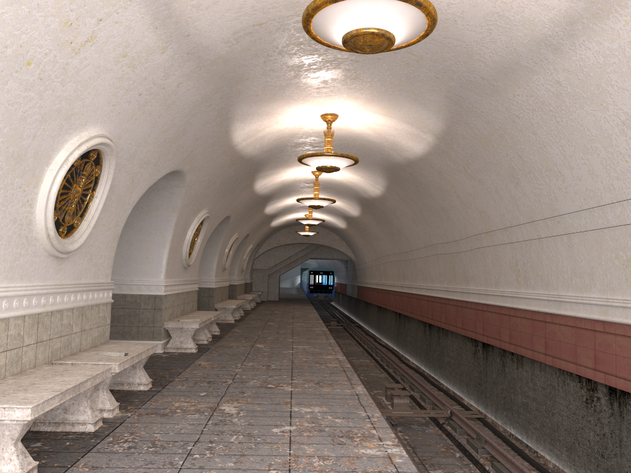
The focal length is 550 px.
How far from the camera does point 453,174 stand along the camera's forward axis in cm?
911

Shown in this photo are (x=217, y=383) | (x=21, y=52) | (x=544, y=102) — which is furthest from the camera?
(x=217, y=383)

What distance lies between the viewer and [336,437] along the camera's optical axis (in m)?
4.63

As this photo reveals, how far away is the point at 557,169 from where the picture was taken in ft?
20.4

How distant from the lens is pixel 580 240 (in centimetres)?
630

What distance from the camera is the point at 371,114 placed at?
8.65m

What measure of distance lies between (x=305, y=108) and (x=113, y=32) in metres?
4.61

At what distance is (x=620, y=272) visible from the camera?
5.61 meters

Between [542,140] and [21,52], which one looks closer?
[21,52]

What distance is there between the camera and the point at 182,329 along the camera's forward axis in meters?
9.39

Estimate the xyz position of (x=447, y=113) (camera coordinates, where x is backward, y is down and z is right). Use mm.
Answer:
(-7392, -1671, 1780)

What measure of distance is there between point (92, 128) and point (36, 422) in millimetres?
2565

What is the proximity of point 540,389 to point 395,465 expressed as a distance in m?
4.46

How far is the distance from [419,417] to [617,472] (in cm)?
447

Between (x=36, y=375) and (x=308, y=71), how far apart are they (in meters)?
4.67

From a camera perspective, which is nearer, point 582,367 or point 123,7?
point 123,7

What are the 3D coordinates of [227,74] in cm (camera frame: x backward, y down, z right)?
(-624, -185, -101)

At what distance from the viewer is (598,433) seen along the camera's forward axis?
6151mm

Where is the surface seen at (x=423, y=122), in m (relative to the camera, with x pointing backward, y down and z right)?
(-8.14, -1.70, 1.61)

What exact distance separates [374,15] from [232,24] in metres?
1.90

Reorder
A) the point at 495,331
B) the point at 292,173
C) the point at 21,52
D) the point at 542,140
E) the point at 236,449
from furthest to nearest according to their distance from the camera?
the point at 292,173 > the point at 495,331 > the point at 542,140 > the point at 236,449 > the point at 21,52

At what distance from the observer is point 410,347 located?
16.0 m

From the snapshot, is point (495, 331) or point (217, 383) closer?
point (217, 383)
